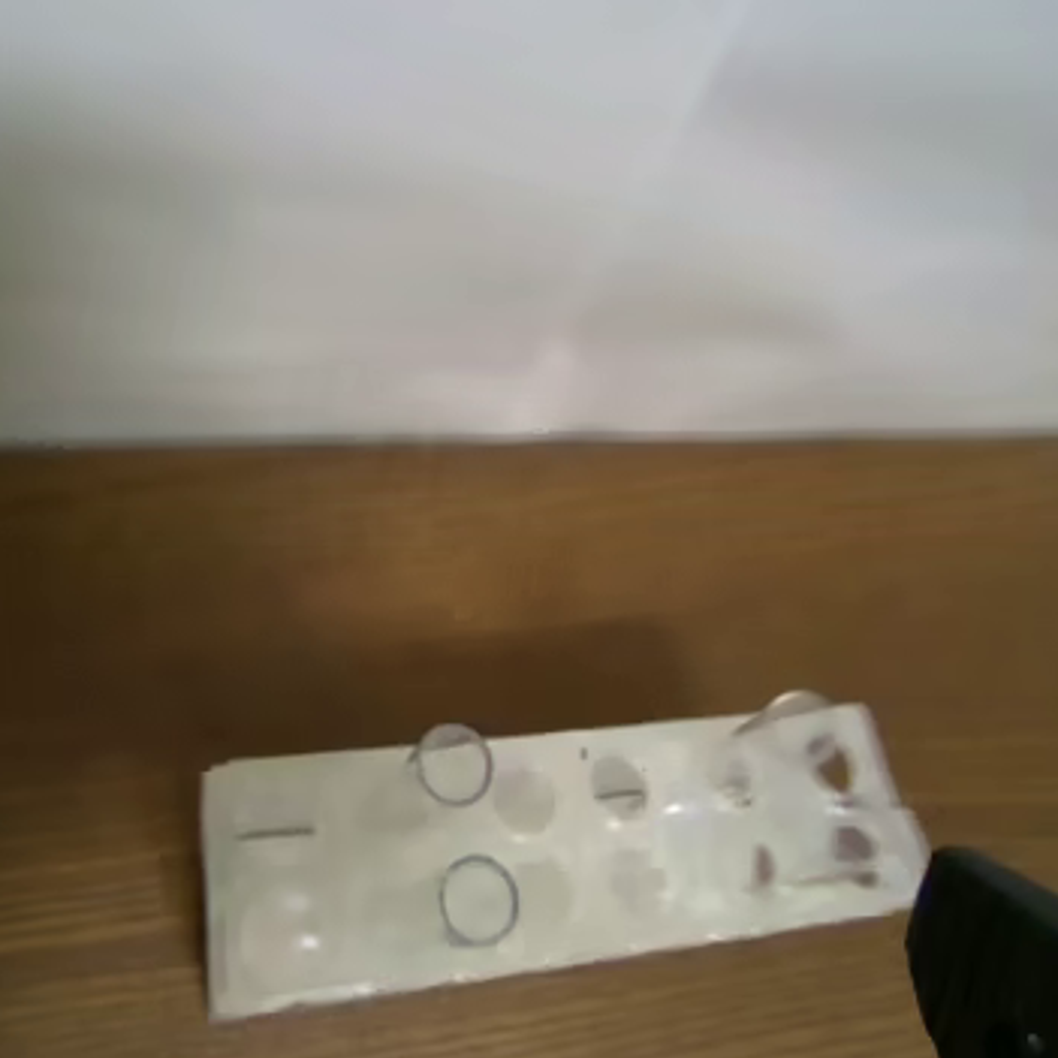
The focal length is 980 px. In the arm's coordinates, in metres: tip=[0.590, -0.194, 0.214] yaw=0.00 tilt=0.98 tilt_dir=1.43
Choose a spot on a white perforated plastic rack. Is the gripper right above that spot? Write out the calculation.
White perforated plastic rack: at (459, 860)
Spot straight below the gripper: (277, 1016)
Error right in the image ≈ 0.033 m
Error up in the image ≈ 0.030 m
Image right, in the arm's axes = (cos(yaw), sin(yaw)) = (cos(0.00), sin(0.00)) = (1.000, 0.000)
Image up, in the arm's axes = (-sin(yaw), cos(yaw)) = (0.000, 1.000)
Move = error right × image right + error up × image up = 0.033 × (1.000, 0.000) + 0.030 × (0.000, 1.000) = (0.033, 0.030) m
Goal = tip + move = (0.590, -0.194) + (0.033, 0.030) = (0.623, -0.164) m
Distance to move = √(0.033² + 0.030²) = 0.045 m
Lined up (within 0.02 m)? 0.045 ≥ 0.02, so no
